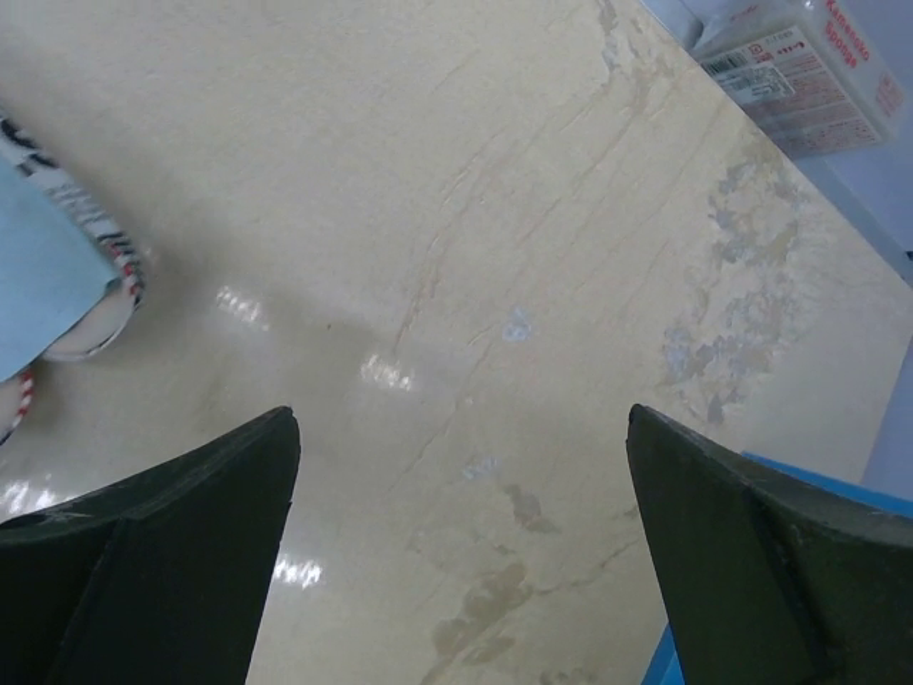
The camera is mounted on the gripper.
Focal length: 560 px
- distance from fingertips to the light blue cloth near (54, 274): 5.3 inches
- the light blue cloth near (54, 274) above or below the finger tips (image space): above
